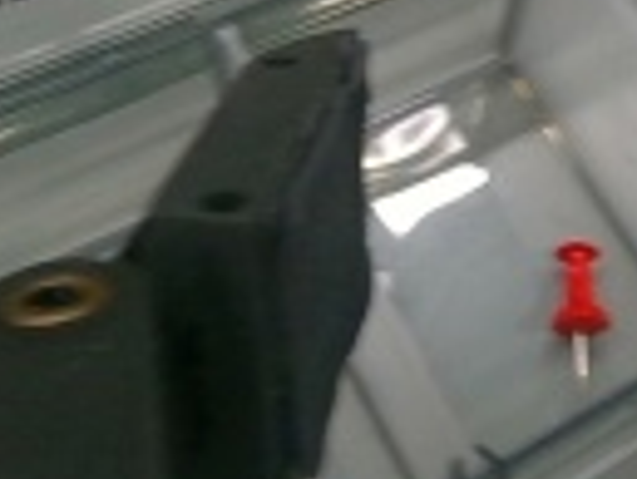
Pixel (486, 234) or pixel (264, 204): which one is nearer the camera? Pixel (264, 204)
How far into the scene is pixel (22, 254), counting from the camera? 16.7 cm
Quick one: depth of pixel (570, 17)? 15.0 cm
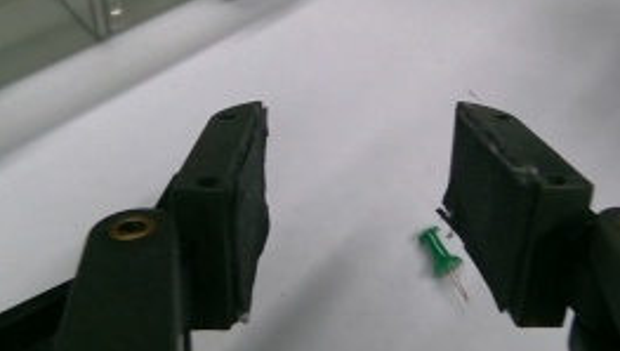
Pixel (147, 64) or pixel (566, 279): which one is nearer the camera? Pixel (566, 279)
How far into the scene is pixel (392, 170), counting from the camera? 16.4 cm
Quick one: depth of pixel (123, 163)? 14.8 cm
